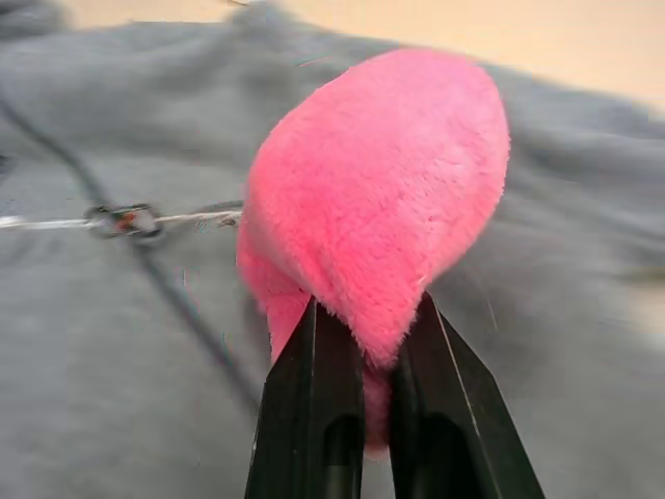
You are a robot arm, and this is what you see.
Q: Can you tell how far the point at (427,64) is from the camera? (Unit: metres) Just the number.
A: 0.079
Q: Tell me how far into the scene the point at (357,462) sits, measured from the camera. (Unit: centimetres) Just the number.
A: 6.0
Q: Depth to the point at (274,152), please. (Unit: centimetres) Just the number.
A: 7.6
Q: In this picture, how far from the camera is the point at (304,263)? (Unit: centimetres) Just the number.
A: 6.8
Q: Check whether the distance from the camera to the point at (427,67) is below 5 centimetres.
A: No.
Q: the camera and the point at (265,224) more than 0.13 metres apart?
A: No.
